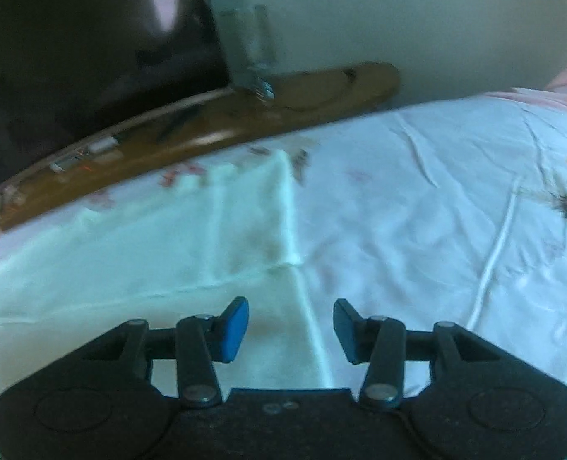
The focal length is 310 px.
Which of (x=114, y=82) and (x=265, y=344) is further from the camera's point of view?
(x=114, y=82)

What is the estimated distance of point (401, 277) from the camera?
0.200m

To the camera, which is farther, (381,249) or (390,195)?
(390,195)

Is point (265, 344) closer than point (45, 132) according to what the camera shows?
Yes

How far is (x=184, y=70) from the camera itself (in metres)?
0.699

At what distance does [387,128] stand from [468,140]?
0.348 feet

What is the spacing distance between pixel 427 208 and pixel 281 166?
0.156 m

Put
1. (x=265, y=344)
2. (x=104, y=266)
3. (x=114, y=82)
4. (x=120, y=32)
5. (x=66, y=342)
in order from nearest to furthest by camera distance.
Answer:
(x=265, y=344)
(x=66, y=342)
(x=104, y=266)
(x=120, y=32)
(x=114, y=82)

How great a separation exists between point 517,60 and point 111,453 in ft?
5.024

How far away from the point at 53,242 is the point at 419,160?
1.526 ft

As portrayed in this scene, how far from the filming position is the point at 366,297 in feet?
0.639

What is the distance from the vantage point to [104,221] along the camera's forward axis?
33.4 cm

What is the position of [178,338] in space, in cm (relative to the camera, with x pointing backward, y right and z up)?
(-8.2, -3.1, -3.1)

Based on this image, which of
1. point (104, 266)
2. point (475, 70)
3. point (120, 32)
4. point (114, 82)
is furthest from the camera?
point (475, 70)

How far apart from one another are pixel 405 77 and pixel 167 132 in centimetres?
84.2

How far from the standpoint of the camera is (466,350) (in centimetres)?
7.4

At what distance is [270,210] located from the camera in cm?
27.9

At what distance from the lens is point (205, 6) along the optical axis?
59.3 cm

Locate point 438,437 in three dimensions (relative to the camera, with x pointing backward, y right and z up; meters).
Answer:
(-0.039, 0.027, -0.036)

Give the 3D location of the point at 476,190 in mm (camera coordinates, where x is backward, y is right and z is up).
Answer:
(-249, 182, 38)

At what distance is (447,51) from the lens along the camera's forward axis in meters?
0.892

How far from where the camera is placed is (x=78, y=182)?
2.484 feet

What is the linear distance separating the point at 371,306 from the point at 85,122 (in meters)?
0.927
